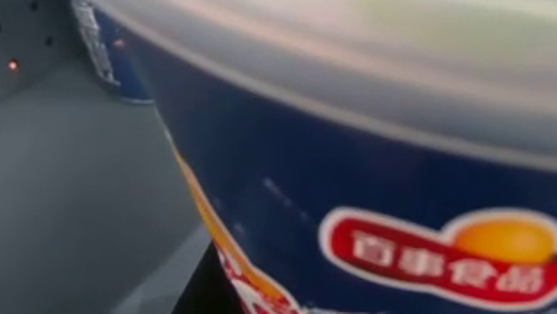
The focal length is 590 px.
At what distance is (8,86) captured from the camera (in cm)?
32.7

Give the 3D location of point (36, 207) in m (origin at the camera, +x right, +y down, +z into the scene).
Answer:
(-0.110, 0.024, 0.283)

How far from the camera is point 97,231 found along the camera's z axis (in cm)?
27.6

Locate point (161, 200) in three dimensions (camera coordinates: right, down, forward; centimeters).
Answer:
(-5.6, 2.2, 29.0)

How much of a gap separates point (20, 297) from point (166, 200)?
7.5 centimetres

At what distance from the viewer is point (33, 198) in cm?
28.6

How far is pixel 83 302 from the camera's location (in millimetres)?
251

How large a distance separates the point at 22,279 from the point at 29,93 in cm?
11.6

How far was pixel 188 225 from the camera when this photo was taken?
0.921ft

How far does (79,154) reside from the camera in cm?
30.7

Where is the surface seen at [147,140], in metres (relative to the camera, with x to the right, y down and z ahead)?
(-0.068, -0.008, 0.318)

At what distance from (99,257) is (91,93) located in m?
0.108

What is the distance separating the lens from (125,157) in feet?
1.009

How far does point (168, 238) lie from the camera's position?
27.5 centimetres

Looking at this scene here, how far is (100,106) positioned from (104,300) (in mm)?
120

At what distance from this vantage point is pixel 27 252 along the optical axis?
266 mm
